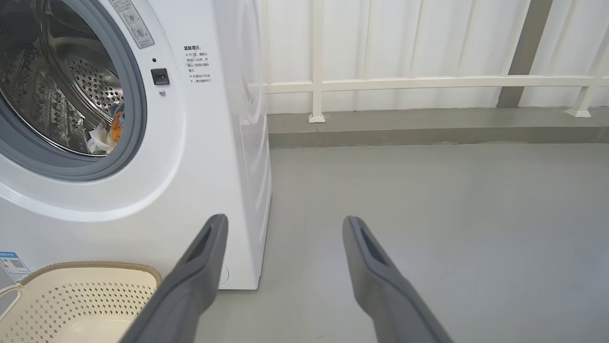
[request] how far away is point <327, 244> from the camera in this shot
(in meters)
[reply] About 0.738 m.
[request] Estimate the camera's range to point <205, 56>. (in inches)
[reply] About 14.1 in from the camera.
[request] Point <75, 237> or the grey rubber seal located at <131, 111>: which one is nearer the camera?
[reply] the grey rubber seal located at <131, 111>
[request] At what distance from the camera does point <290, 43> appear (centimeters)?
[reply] Maybe 108.5 cm.
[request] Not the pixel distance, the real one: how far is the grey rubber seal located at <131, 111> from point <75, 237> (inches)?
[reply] Somewhere around 11.8 in.
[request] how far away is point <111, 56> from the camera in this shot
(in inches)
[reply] Maybe 14.3 in.
